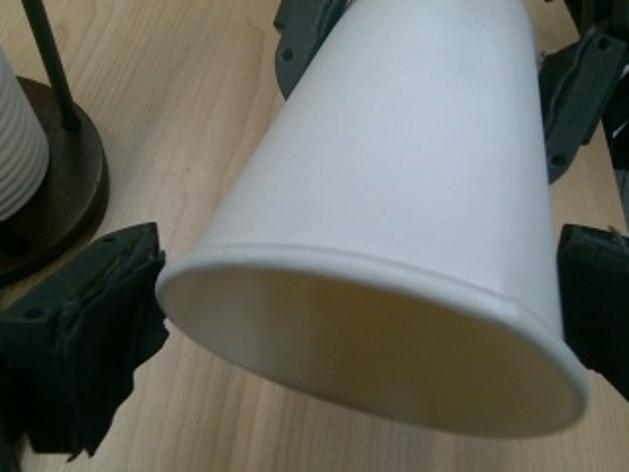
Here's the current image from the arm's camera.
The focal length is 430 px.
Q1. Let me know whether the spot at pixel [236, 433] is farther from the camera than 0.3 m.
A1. Nope

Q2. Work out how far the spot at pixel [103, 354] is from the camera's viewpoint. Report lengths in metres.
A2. Approx. 0.066 m

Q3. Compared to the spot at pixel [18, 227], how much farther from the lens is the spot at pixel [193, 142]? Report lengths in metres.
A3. Approx. 0.051 m

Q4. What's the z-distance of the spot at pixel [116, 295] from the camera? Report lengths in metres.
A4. Approx. 0.068 m

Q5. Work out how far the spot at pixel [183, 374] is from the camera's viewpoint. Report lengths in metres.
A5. Approx. 0.169 m

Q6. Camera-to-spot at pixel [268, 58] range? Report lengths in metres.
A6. Approx. 0.261 m

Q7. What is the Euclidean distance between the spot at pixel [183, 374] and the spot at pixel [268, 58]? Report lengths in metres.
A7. Approx. 0.189 m

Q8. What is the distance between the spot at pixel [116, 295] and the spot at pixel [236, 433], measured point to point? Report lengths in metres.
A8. Approx. 0.116 m

